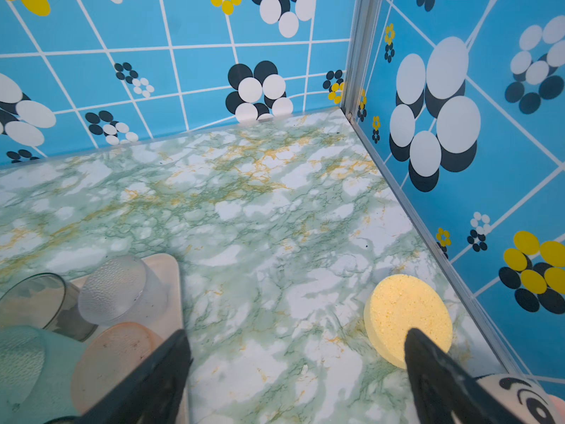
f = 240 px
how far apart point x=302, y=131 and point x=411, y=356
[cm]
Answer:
51.2 centimetres
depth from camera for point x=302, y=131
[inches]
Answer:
21.5 inches
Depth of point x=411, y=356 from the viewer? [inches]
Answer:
3.4 inches
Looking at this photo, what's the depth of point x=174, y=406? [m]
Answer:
0.087 metres
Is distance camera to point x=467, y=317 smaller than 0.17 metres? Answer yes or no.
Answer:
no
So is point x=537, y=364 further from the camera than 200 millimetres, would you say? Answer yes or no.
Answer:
yes
